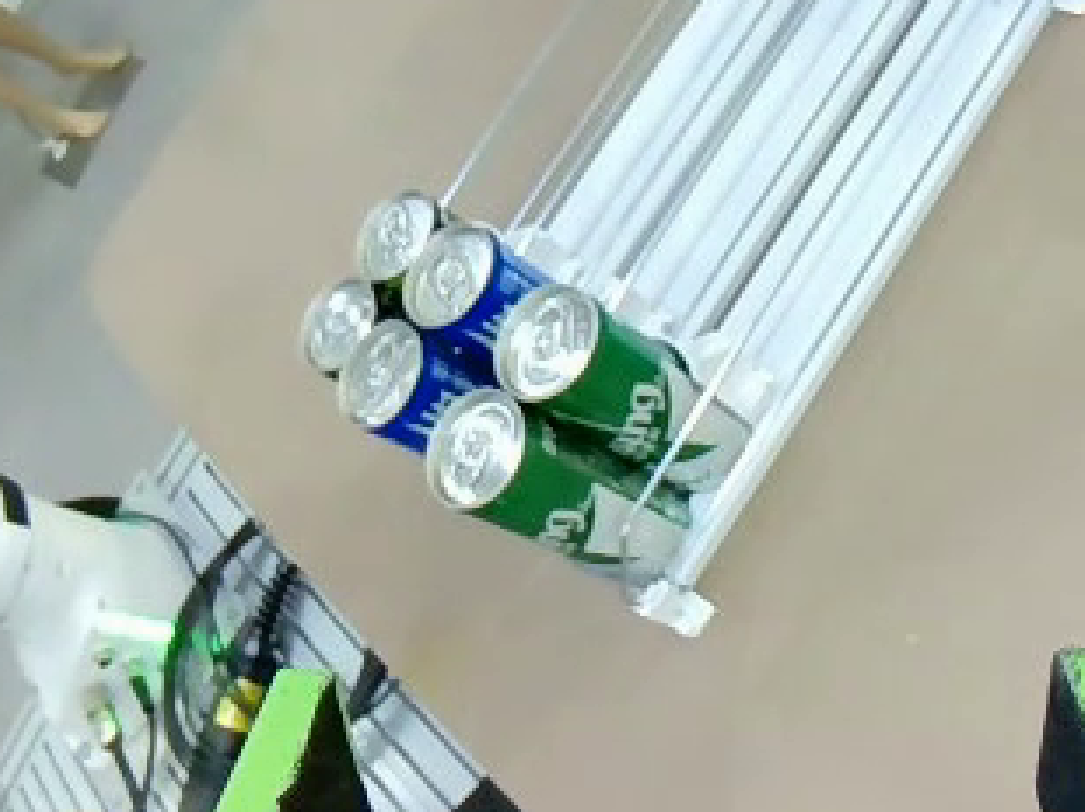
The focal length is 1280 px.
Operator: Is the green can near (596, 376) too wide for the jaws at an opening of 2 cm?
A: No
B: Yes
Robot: B: Yes
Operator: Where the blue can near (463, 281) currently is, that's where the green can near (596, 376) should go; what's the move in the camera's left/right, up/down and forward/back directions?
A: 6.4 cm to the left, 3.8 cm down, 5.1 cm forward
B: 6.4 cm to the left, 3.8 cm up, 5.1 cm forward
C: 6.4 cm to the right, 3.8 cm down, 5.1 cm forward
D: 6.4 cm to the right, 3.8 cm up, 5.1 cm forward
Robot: B: 6.4 cm to the left, 3.8 cm up, 5.1 cm forward
